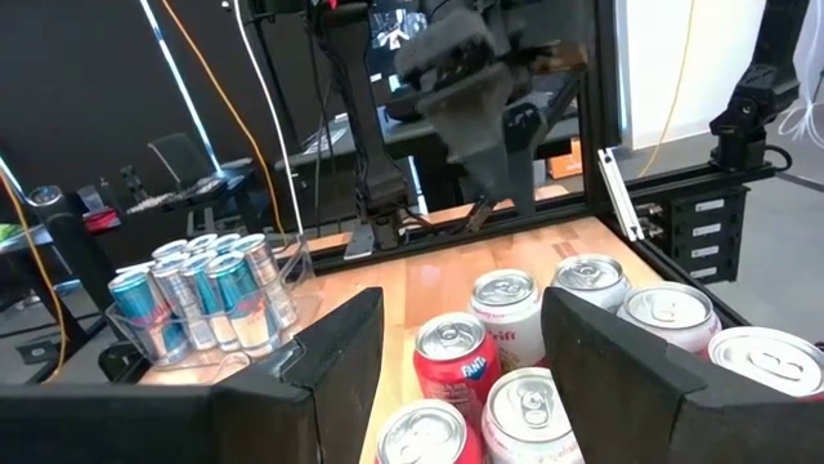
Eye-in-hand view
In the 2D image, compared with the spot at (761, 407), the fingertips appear higher.
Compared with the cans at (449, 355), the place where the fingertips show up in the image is higher.
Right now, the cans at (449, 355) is 8.0 inches from the gripper tips.
